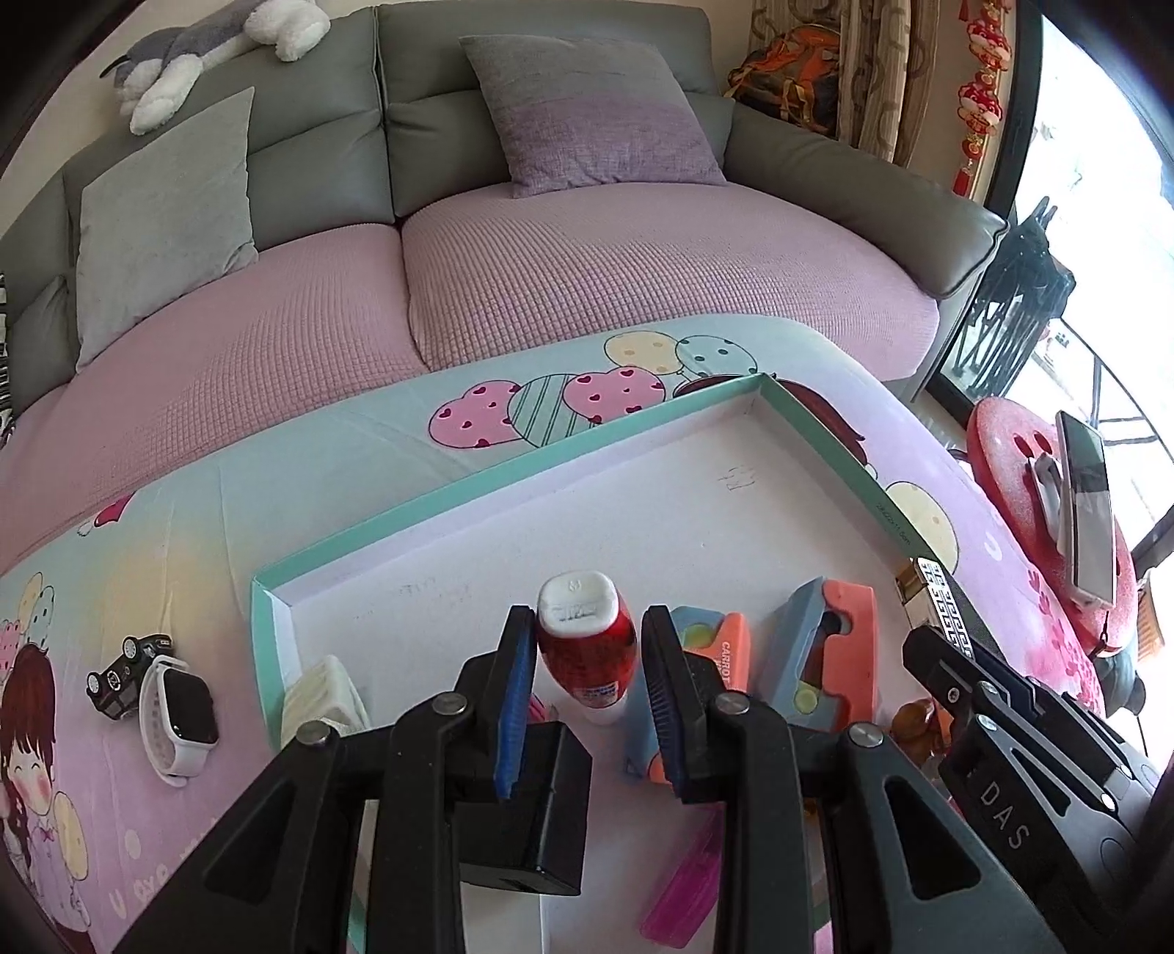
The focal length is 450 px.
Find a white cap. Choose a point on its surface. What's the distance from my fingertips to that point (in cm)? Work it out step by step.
Where the fingertips would meet: at (584, 622), depth ~ 13.1 cm
White cap: at (580, 601), depth ~ 11.2 cm
Ahead = object depth - fingertip depth = 11.2 - 13.1 = -1.9 cm
Right of the fingertips ~ -0.1 cm
Down from the fingertips ~ -1.0 cm
Total distance = sqrt(ahead**2 + right**2 + down**2) = sqrt((-1.9)**2 + (-0.1)**2 + (-1.0)**2) = 2.1 cm
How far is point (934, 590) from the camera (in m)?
0.135
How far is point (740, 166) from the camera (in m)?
0.747
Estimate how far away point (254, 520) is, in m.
0.214
